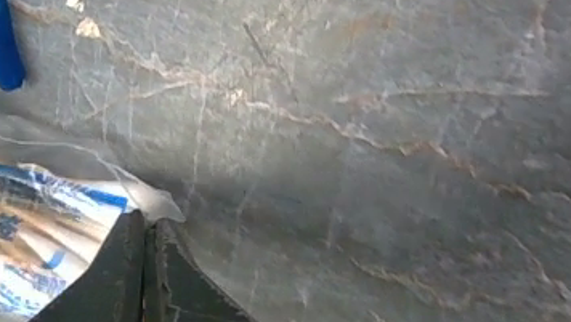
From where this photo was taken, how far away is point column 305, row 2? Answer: 14 centimeters
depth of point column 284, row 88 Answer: 14 centimeters
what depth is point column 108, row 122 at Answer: 16 centimeters
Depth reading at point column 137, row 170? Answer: 16 centimeters
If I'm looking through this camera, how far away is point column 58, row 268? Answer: 16 centimeters
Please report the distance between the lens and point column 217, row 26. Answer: 15 centimeters
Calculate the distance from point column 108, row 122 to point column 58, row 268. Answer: 4 centimeters
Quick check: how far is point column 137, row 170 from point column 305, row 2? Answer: 6 centimeters
